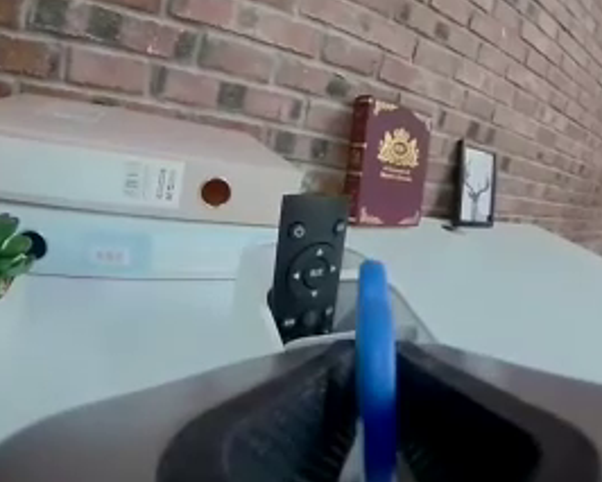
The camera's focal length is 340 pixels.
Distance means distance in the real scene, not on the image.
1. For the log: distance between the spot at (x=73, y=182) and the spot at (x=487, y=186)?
About 0.829 metres, straight-line.
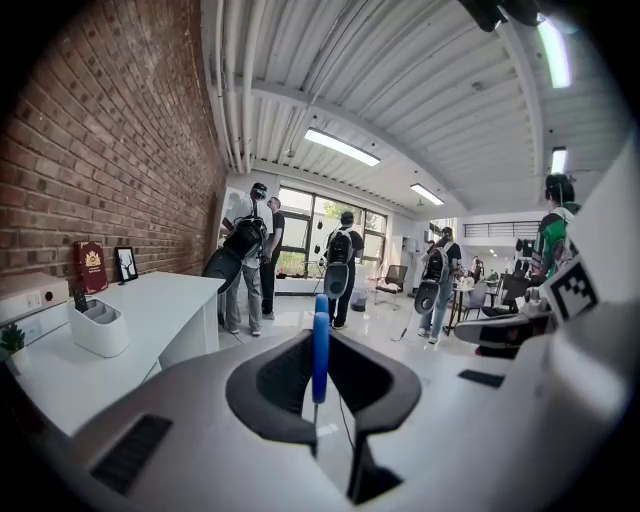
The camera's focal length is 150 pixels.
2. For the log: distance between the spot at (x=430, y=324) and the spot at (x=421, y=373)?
About 1.075 metres, straight-line.
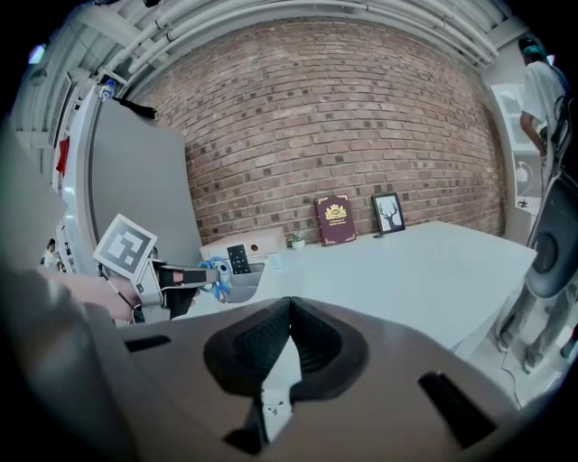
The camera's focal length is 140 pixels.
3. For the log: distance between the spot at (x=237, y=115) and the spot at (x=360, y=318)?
About 0.936 metres, straight-line.
